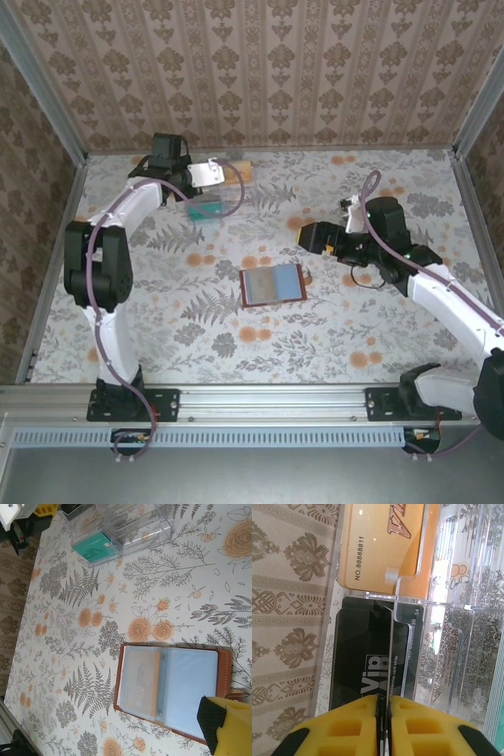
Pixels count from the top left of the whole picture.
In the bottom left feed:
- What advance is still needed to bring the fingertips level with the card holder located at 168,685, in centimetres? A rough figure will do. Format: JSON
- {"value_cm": 13}
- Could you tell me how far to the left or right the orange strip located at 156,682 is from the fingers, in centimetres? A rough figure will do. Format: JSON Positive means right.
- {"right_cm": 8}
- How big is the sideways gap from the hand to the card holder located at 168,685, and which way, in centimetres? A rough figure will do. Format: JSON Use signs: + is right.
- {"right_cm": 9}
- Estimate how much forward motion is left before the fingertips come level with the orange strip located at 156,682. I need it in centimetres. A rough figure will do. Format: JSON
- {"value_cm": 14}
